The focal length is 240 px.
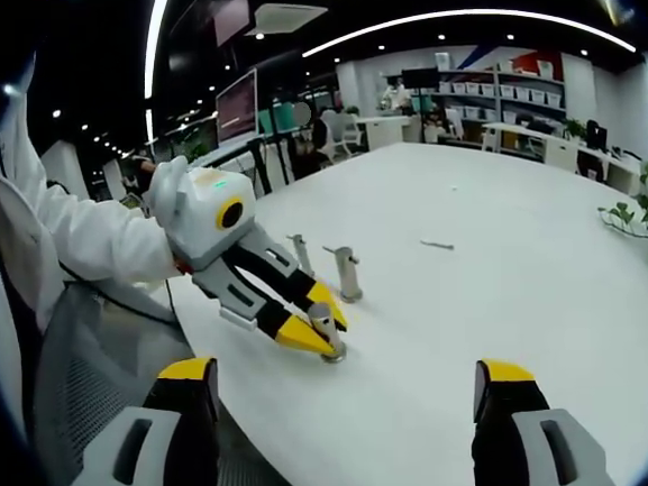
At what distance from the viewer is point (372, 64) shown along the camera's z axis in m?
4.709

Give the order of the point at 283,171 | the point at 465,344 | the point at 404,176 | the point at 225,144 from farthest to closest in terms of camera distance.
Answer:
the point at 283,171 → the point at 225,144 → the point at 404,176 → the point at 465,344

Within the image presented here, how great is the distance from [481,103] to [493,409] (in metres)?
5.581

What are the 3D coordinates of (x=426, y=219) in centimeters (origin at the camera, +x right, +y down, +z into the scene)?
(18.2, -4.4, 40.0)

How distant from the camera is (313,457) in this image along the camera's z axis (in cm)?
12.7

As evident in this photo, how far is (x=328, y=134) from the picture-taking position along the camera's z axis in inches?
96.75

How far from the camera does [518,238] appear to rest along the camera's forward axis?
11.62 inches

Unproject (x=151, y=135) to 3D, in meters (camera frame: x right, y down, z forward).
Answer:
(-3.819, -2.435, 3.834)

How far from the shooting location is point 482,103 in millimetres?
3510

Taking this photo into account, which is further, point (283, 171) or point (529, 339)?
point (283, 171)

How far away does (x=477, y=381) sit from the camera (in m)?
0.080

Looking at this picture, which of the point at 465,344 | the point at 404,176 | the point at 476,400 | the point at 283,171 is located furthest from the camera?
the point at 283,171

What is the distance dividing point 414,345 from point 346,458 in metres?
0.123

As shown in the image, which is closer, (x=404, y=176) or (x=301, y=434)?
(x=301, y=434)

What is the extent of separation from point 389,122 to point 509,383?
12.438ft

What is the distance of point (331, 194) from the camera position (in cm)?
59.2

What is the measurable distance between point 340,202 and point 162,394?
0.508 m

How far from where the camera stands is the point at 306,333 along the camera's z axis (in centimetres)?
17.6

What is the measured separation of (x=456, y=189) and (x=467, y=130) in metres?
4.984

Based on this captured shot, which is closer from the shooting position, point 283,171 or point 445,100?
point 283,171

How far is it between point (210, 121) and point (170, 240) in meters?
5.594

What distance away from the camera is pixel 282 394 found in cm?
18.3

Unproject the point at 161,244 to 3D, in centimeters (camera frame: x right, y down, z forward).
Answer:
(-16.7, -0.2, 20.4)
